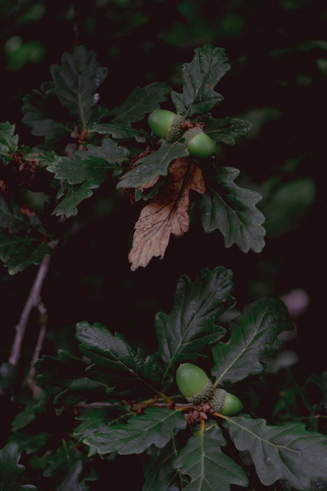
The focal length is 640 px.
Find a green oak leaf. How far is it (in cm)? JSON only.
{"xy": [194, 317], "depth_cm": 36.5}
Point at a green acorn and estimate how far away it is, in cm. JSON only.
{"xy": [194, 383], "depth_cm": 34.3}
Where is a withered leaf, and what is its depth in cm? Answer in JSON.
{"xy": [165, 212], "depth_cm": 33.5}
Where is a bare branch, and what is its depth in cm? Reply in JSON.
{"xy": [28, 309], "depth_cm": 44.8}
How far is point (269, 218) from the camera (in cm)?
56.8
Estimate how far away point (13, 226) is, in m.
0.406
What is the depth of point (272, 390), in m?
0.462
